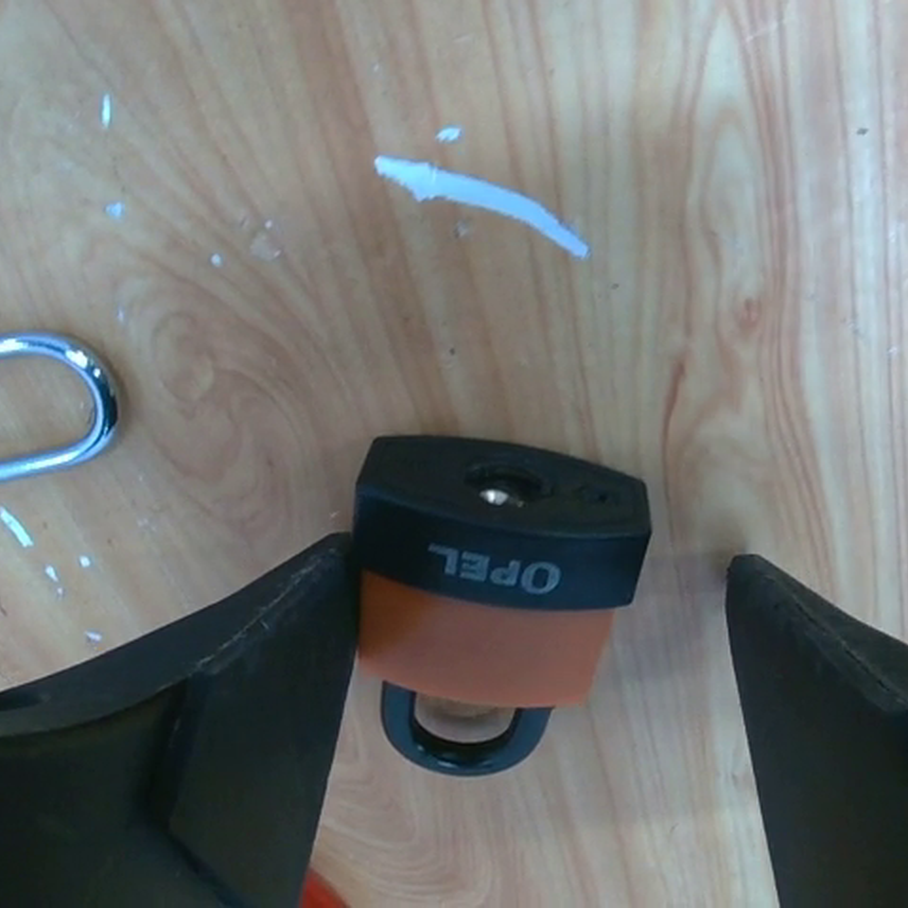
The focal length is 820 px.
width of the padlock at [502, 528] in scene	4.1 cm.
